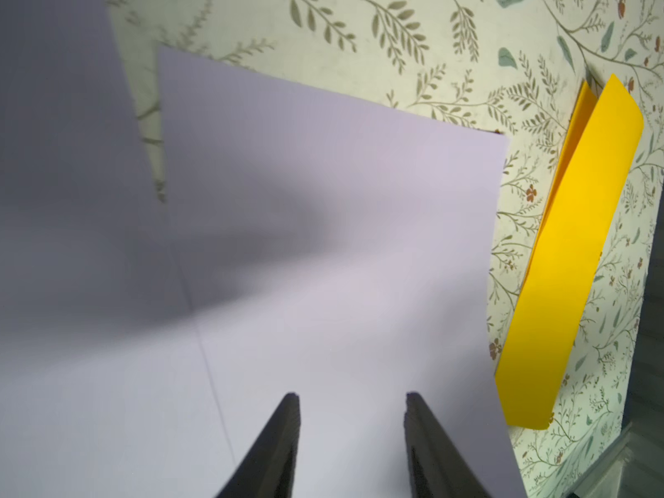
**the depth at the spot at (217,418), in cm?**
The image puts the spot at (217,418) at a depth of 13.4cm.

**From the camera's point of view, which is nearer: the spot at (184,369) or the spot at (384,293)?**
For the spot at (184,369) versus the spot at (384,293), closer to the camera is the spot at (184,369).

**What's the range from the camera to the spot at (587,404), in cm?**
The camera sees the spot at (587,404) at a depth of 34.5cm.

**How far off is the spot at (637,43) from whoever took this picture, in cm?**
The camera sees the spot at (637,43) at a depth of 26.2cm.

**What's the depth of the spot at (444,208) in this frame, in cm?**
The depth of the spot at (444,208) is 17.8cm.

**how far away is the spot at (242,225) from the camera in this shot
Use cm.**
In camera coordinates, the spot at (242,225) has a depth of 12.5cm.

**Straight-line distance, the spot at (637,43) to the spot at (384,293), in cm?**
The distance from the spot at (637,43) to the spot at (384,293) is 36.8cm.

